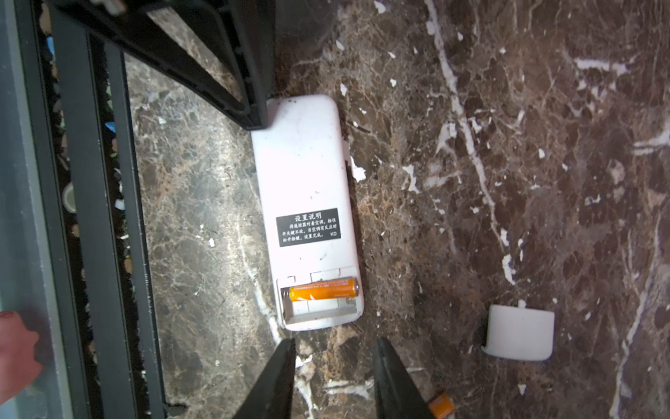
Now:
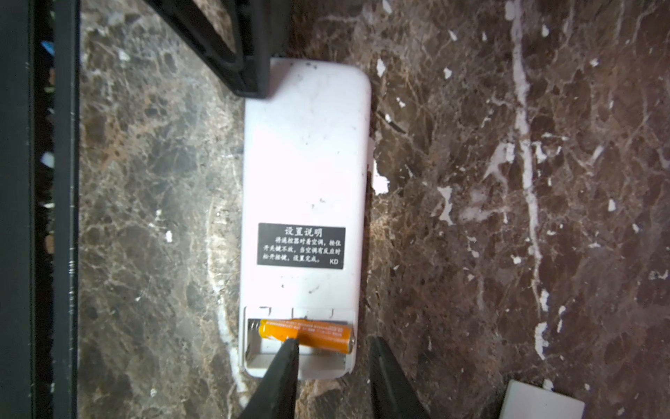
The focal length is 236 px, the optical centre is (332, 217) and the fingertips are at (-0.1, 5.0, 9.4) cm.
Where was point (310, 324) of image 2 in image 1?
[325, 282]
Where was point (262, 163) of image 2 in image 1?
[272, 175]
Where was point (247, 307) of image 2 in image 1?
[278, 279]
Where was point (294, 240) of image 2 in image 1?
[302, 224]
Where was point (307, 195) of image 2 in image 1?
[305, 190]
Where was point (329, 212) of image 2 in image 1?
[323, 199]
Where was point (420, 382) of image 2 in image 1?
[419, 320]
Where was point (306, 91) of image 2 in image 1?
[292, 119]
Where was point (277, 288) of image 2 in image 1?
[297, 260]
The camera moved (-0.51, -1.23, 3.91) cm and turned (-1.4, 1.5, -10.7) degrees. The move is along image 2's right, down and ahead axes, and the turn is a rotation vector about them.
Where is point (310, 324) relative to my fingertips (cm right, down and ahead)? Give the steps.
Match in image 1: (325, 282)
Lens distortion: small
Corrected for the turn = (325, 282) rotated by (1.4, -1.5, 10.7) degrees = (308, 273)
Shift in y = 273 - 324 = -51 px
Pixels from centre = 273 - 217 = 56 px
Depth = (focal length * move down - pixels from centre * move ahead) / shift = (236 * (-1.23) - 56 * 3.91) / (-51) = (-290.28 - 218.96) / (-51) = -509.24 / (-51) = 10.0 cm
Right of the camera ~ -0.9 cm
Down from the camera ~ 4.2 cm
Offset = (right, down, depth) - fingertips = (-0.9, 4.2, 10.0) - (-0.1, 5.0, 9.4) = (-0.8, -0.8, 0.6) cm
Would the fingertips close on that exact spot? maybe
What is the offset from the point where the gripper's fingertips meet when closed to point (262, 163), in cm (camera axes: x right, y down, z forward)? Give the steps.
Match in image 1: (272, 175)
Lens distortion: small, but non-square pixels can throw off triangulation
Depth ~ 9.7 cm
Right of the camera = (x - centre x) * depth / focal length = (262 - 332) * 9.7 / 236 = -2.9 cm
Down from the camera = (y - centre y) * depth / focal length = (163 - 217) * 9.7 / 236 = -2.2 cm
Offset = (right, down, depth) - fingertips = (-2.9, -2.2, 9.7) - (-0.1, 5.0, 9.4) = (-2.8, -7.2, 0.3) cm
Would the fingertips close on that exact spot? no
